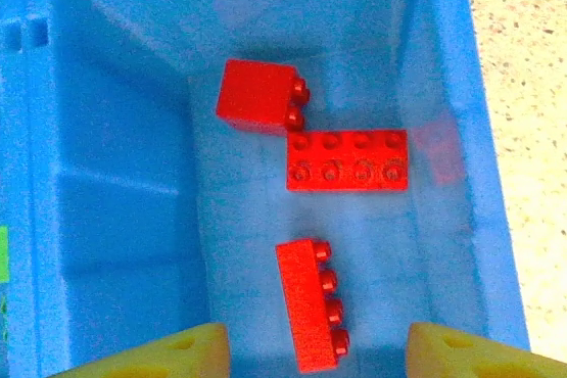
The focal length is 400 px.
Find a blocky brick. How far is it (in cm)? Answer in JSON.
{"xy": [326, 160], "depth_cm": 21.2}
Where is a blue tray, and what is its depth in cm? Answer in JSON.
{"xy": [147, 211], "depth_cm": 18.9}
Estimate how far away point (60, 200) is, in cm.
13.7
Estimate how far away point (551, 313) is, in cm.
20.9
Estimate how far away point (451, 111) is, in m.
0.12
